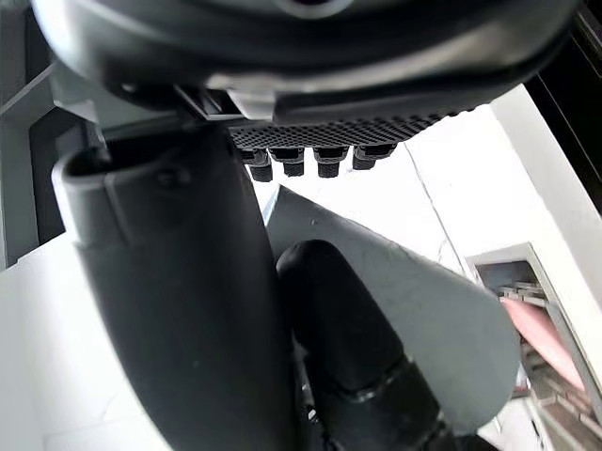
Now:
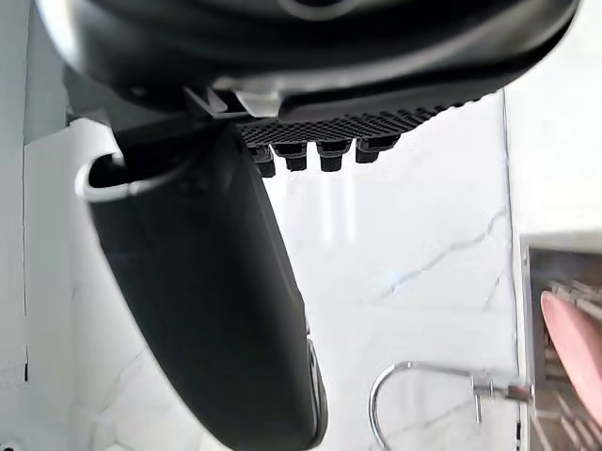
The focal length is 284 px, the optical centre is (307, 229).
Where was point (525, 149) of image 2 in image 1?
[443, 198]
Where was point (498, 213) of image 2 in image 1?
[442, 243]
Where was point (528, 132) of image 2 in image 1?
[440, 186]
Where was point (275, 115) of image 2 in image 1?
on the gripper
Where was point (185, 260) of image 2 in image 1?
on the gripper
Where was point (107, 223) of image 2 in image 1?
on the gripper
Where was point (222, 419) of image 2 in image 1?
on the gripper
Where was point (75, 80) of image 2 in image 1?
on the gripper
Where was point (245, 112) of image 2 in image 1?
on the gripper
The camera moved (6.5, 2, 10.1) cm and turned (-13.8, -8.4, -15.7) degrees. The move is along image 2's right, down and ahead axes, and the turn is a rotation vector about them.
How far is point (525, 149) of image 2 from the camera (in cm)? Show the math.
In image 1: (443, 198)
Lens distortion: small
Corrected for the turn = (443, 198) rotated by (13.8, 8.4, 15.7) degrees = (520, 171)
Parallax in y = 171 - 149 = 22 px
Pixels from centre = 171 - 229 = -58 px
Depth = (focal length × move down - pixels from centre × move ahead) / parallax = (284 × 2 - (-58) × 10.1) / 22 = (568 - (-585.8)) / 22 = 1153.8 / 22 = 52.4 cm
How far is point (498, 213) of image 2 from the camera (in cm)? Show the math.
In image 1: (442, 243)
Lens distortion: small
Corrected for the turn = (442, 243) rotated by (13.8, 8.4, 15.7) degrees = (497, 219)
Parallax in y = 219 - 213 = 6 px, too small to triangulate
Estimated depth ≈ 65.7 cm
